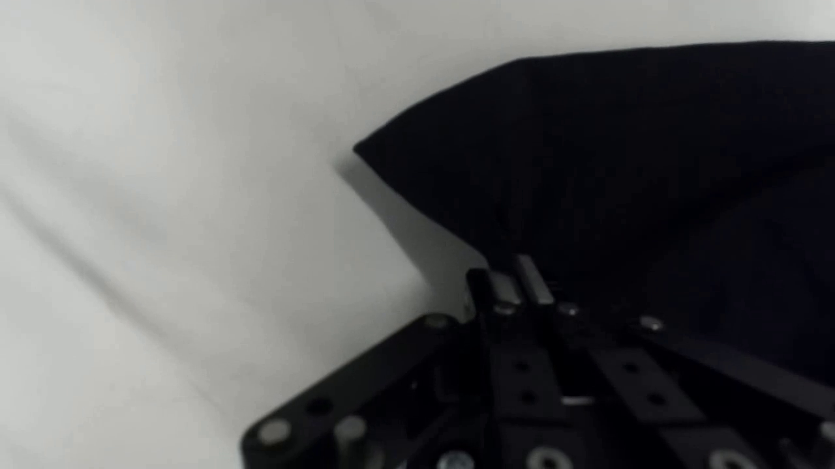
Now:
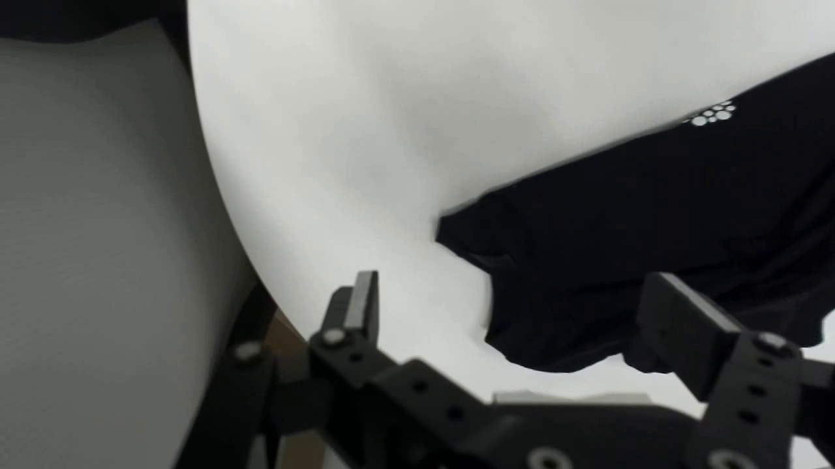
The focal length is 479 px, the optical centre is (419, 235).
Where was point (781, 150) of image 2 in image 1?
out of view
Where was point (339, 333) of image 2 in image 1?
on the gripper
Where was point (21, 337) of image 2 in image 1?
out of view
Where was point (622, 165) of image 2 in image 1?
out of view
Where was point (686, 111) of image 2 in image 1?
out of view
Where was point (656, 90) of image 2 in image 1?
out of view
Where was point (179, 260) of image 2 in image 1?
out of view
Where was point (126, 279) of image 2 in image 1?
out of view
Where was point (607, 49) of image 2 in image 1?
out of view
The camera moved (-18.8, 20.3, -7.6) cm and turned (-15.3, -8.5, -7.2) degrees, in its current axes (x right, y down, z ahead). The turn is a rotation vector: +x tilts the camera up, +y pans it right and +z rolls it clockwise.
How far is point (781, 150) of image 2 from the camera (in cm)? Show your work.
In image 1: out of view, so can't triangulate
Depth ~ 35.9 cm
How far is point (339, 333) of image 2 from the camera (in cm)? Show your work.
In image 1: it moves with the camera, so can't triangulate
Depth ~ 11.6 cm
